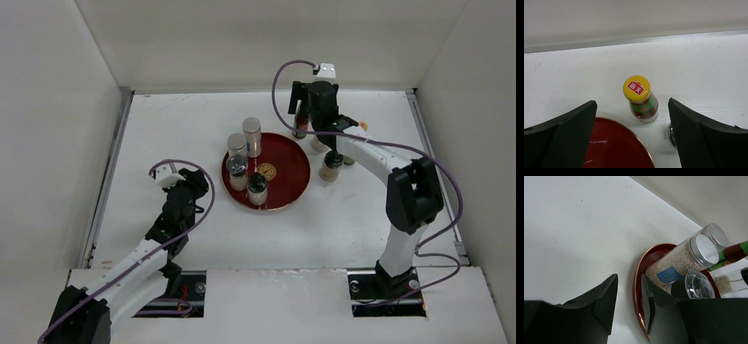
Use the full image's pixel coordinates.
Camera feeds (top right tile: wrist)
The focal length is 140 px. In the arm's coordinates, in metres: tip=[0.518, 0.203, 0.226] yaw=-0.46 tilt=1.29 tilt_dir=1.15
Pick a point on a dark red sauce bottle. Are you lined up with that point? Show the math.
Dark red sauce bottle: at (643, 106)
Going straight down, the gripper lands at: (642, 119)
Error right in the picture ≈ 0.007 m
Error up in the picture ≈ 0.008 m
Picture right, in the arm's axes = (cos(yaw), sin(yaw)) = (cos(-0.46), sin(-0.46)) = (0.896, -0.444)
Picture up, in the arm's axes = (-sin(yaw), cos(yaw)) = (0.444, 0.896)
Move = error right × picture right + error up × picture up = 0.007 × (0.896, -0.444) + 0.008 × (0.444, 0.896) = (0.010, 0.004) m
Goal = tip + move = (0.518, 0.203) + (0.010, 0.004) = (0.528, 0.207) m
Distance to move = √(0.010² + 0.004²) = 0.011 m
Lined up (within 0.02 m)? 0.011 < 0.02, so yes
